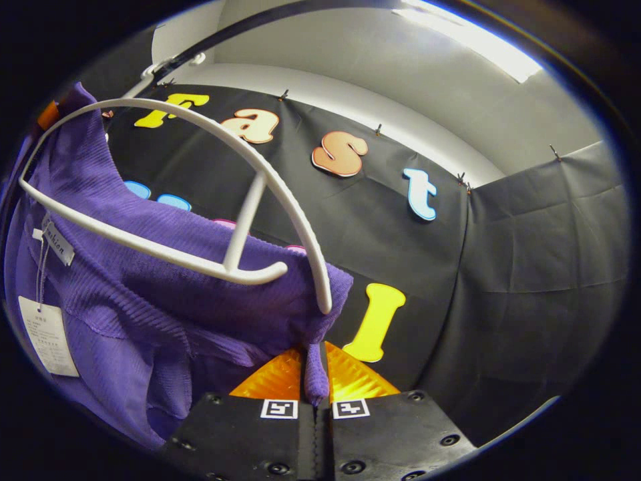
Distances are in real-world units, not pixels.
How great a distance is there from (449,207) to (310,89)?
125.3 cm

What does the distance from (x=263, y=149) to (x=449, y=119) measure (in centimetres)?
177.0

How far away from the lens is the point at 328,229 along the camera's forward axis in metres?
0.645

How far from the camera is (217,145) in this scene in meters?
0.606

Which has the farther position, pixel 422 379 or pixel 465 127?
pixel 465 127

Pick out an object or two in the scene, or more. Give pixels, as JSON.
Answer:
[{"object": "white hanger", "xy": [231, 200]}]

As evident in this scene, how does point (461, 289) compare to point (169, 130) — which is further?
point (461, 289)

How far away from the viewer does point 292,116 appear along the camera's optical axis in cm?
73.1

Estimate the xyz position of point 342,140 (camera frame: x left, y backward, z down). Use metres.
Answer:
(-0.088, -0.756, -0.443)

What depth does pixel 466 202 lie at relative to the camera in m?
0.911

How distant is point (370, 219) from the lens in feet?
2.287

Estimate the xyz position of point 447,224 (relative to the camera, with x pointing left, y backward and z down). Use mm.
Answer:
(-550, -812, -83)

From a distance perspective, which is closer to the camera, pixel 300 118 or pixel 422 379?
pixel 422 379

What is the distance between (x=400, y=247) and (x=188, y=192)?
2.339 ft

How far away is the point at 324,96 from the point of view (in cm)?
114.8

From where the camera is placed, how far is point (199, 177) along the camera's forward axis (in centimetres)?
56.5

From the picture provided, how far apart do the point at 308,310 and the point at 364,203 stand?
635mm

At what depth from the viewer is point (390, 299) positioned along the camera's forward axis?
0.643 m
